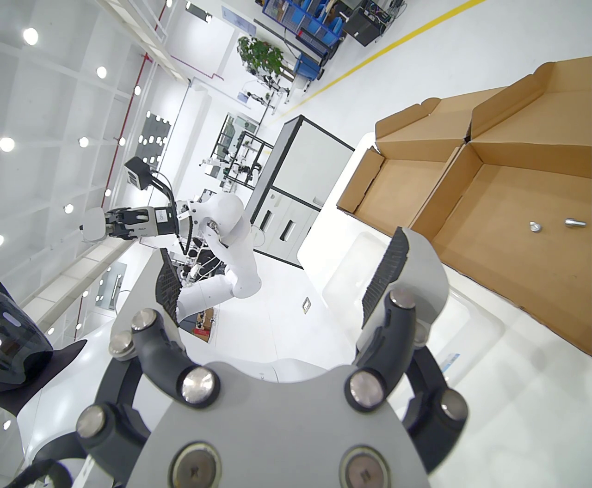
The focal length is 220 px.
Q1. What distance separates the spot at pixel (42, 293) from the camera?
A1. Looks like 13 feet.

Q2. What distance separates the spot at pixel (44, 292) from the camera?
A2. Looks like 13 feet.

Q3. What distance separates the spot at pixel (293, 41) from the camera?
A3. Looks like 16 feet.

Q4. What distance separates the spot at pixel (344, 257) from the camera?
A4. Looks like 2 feet.

Q5. What distance separates the spot at pixel (101, 283) from the camera?
A5. Looks like 18 feet.

Q6. What distance separates the spot at pixel (160, 28) from the camera?
A6. Looks like 14 feet.

Q7. The spot at pixel (151, 354) closer than 0.5 feet to the lens? True or false?
A7. True.

